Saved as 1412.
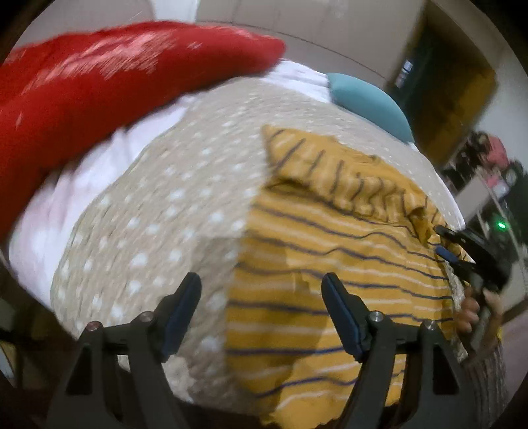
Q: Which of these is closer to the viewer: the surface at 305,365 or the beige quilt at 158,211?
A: surface at 305,365
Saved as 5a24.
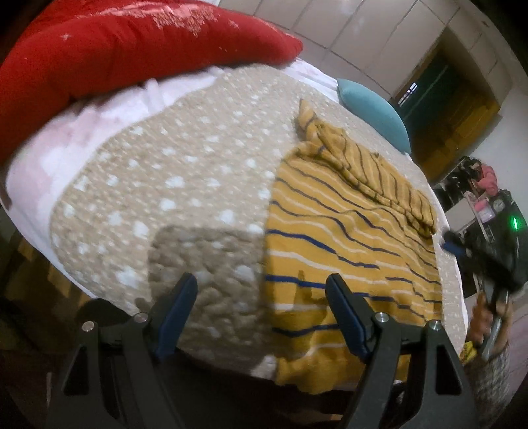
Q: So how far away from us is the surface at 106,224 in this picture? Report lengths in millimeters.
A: 129
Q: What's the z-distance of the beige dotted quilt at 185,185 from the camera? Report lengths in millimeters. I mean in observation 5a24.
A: 177
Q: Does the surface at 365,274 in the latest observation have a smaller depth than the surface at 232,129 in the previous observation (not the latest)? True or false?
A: True
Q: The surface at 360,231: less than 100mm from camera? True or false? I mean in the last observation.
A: False
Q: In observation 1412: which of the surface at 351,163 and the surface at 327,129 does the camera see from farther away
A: surface at 327,129
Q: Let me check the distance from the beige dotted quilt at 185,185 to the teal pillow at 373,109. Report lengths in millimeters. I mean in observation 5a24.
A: 858
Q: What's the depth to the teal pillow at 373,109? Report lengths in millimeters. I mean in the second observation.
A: 671
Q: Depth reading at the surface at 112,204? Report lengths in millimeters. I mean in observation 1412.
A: 196
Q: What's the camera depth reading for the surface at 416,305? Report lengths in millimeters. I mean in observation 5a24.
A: 220
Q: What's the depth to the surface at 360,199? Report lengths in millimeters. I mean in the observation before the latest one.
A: 294
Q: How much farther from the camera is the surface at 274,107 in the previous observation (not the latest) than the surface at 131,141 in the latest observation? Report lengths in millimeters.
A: 273
